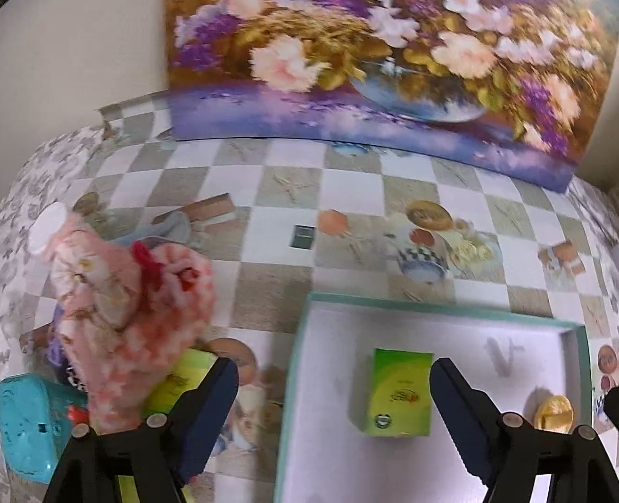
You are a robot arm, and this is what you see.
How far apart, point to point, are pixel x=384, y=47 and the green pack at pixel x=400, y=392? Around 33.7 cm, point to point.
How far apart, point to point, are pixel x=162, y=185 and pixel x=228, y=332? Around 20.3 cm, point to point.
How far apart, point to point, are pixel x=280, y=64 and pixel x=413, y=221? Around 23.3 cm, point to point.
How far apart, point to point, are pixel x=276, y=225 and pixel x=330, y=318? Around 10.6 cm, point to point.
The green pack at pixel x=400, y=392 is how far from the camera? The depth is 17.5 cm.
Is pixel x=276, y=225 at less than 66 cm from the camera? yes
